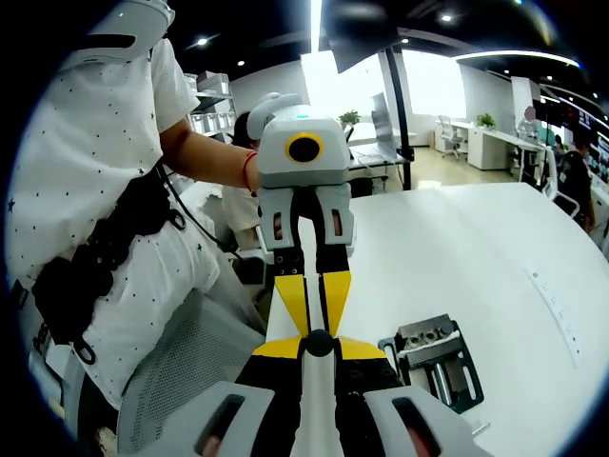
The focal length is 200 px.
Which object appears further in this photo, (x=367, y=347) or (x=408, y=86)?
(x=408, y=86)

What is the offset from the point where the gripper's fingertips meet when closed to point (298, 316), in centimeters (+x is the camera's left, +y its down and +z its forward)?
(1.3, -1.0, 0.5)

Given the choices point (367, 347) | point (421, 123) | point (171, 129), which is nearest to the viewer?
point (367, 347)

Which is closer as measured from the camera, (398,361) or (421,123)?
(398,361)

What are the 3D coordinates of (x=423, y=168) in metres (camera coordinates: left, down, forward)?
(-1.655, -1.070, 2.531)

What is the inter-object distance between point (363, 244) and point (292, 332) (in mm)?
261

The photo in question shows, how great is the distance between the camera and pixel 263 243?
15.7cm

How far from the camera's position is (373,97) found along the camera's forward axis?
0.631 metres

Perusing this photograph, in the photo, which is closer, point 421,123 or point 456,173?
point 456,173

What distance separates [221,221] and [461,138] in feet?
12.271

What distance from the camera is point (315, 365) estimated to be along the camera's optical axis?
0.265 m

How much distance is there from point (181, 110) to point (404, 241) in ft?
1.767

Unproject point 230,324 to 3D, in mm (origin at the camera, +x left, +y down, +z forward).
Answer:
(131, 136, 289)

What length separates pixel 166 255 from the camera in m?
0.193

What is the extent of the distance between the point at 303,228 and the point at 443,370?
49.8cm

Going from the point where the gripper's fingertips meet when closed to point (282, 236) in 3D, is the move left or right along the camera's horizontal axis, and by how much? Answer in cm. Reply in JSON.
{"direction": "left", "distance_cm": 2.7}

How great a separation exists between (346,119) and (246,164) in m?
2.683

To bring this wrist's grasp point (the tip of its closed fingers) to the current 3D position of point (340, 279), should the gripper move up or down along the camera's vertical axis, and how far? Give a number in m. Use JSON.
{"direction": "up", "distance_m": 0.033}

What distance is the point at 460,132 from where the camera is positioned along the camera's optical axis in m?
2.398

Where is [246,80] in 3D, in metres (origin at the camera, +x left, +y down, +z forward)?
(1.238, -3.041, 2.807)

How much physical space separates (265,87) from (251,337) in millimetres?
4030

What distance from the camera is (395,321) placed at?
11.51 inches

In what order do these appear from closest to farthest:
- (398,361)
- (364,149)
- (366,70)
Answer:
(398,361) → (364,149) → (366,70)

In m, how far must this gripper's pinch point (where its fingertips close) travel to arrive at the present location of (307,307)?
0.019

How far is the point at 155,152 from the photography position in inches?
6.98

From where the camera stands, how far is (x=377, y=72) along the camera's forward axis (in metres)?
2.512

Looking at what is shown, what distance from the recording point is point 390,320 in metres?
0.296
